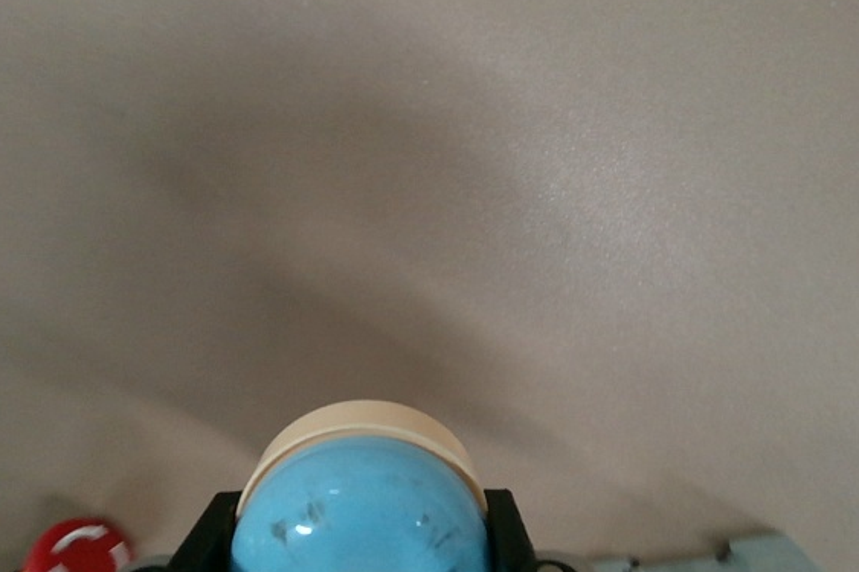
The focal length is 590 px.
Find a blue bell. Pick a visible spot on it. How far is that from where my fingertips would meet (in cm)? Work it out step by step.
Where the fingertips would meet: pixel (363, 514), depth ≈ 16.4 cm
Blue bell: pixel (362, 542), depth ≈ 11.3 cm
Forward = object depth - fingertip depth = 11.3 - 16.4 = -5.1 cm
Right of the fingertips ≈ 0.3 cm
Down from the fingertips ≈ -1.3 cm
Straight-line distance = sqrt(forward^2 + right^2 + down^2) = sqrt((-5.1)^2 + 0.3^2 + (-1.3)^2) = 5.3 cm
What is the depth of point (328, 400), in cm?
20.1
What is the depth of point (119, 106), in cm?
18.0
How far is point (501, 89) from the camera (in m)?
0.173
